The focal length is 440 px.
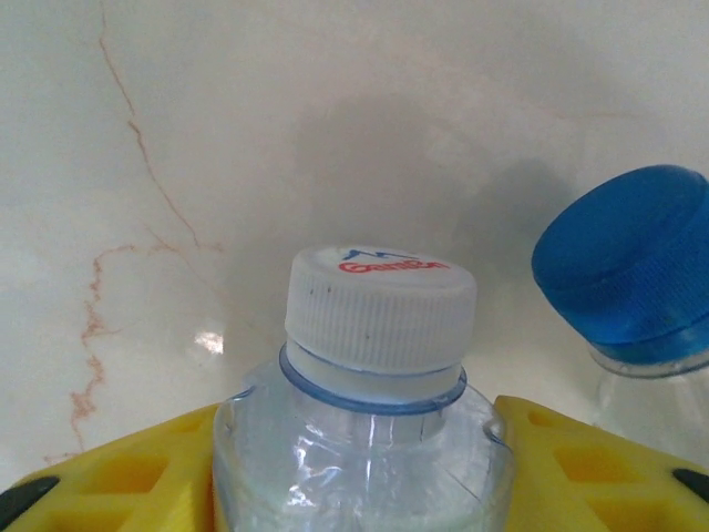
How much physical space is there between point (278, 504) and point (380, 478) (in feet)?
0.053

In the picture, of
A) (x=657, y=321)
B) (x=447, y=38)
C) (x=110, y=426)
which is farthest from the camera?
(x=110, y=426)

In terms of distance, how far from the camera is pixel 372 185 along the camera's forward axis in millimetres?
98

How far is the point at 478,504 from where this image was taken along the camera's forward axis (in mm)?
70

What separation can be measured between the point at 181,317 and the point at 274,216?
3.4 cm

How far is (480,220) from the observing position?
3.95 inches

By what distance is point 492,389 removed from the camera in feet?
0.364

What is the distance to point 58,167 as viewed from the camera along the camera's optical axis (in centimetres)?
9.8

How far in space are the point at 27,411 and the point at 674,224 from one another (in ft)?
0.486

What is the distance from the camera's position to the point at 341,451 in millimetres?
70

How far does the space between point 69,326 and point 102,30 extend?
69 millimetres

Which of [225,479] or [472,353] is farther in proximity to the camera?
[472,353]

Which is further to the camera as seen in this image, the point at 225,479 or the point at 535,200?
the point at 535,200

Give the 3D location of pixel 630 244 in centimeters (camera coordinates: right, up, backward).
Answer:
(4.0, 0.3, -6.2)

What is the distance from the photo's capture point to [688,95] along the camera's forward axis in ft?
0.306

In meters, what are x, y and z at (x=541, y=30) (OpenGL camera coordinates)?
(0.039, 0.049, -0.090)

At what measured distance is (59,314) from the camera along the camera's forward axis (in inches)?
4.19
